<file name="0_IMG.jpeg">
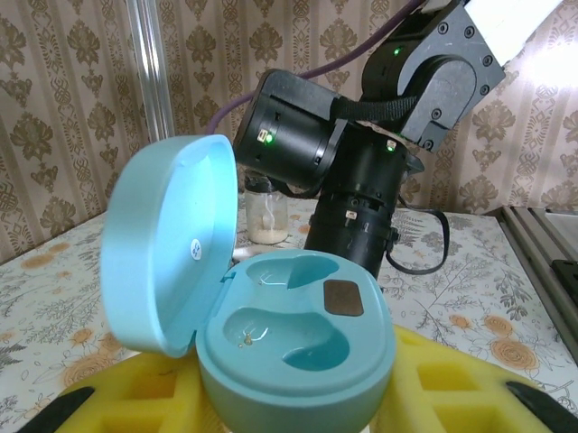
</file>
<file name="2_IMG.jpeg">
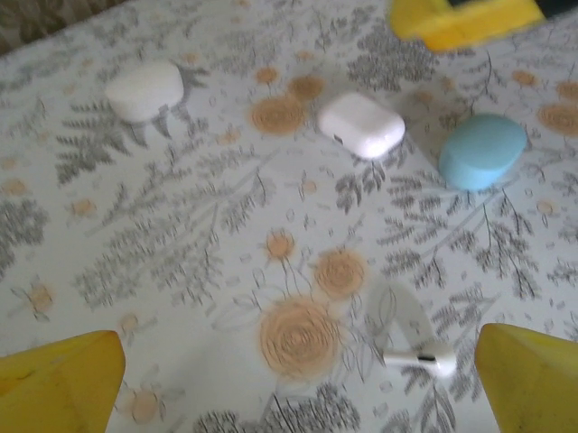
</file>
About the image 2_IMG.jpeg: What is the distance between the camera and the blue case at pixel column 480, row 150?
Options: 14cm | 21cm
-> 21cm
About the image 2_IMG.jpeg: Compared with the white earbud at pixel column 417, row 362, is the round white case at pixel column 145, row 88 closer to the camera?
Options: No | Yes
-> No
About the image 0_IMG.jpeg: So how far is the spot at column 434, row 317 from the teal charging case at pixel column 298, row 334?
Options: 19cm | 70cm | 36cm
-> 36cm
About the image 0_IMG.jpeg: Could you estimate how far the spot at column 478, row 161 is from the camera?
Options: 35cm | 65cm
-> 65cm
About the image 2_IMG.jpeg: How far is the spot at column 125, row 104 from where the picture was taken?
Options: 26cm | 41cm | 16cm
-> 26cm
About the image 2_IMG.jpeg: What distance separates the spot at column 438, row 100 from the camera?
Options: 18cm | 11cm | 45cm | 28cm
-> 28cm
